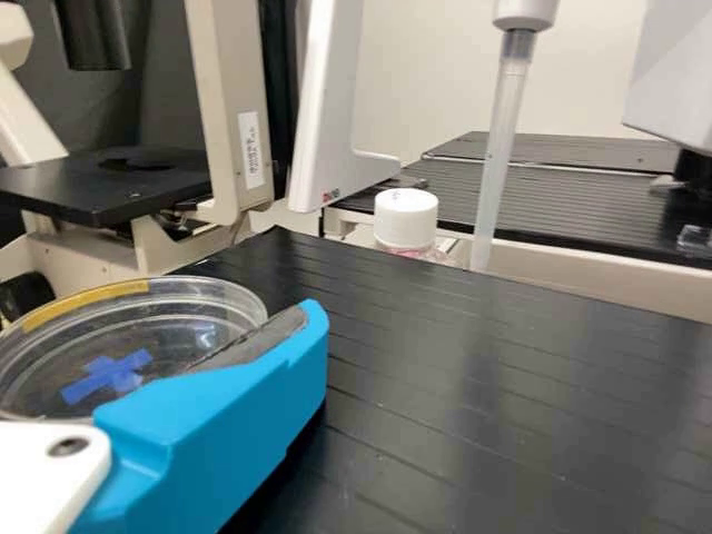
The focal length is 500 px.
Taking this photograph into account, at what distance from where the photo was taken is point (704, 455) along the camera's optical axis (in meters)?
0.128

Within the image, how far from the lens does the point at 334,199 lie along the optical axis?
0.333 meters

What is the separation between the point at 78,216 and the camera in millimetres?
271

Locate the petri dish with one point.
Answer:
[110, 361]

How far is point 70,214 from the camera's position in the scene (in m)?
0.275

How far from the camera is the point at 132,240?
1.091 ft

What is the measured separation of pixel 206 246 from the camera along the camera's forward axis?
336 millimetres

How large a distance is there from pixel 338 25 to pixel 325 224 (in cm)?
12.1

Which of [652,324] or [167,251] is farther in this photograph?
[167,251]

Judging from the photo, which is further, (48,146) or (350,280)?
(48,146)

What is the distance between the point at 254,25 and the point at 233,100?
45 mm

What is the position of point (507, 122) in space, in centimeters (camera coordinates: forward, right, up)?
(24.4, 7.4, 7.0)

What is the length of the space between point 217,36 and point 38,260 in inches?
8.01

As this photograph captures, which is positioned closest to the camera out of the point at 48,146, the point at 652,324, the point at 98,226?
the point at 652,324

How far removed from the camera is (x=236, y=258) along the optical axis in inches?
10.00

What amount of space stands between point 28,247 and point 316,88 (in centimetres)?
22.7

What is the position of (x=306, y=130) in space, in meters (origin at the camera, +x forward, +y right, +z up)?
(0.307, -0.030, 0.083)

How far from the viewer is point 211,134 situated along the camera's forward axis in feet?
0.933
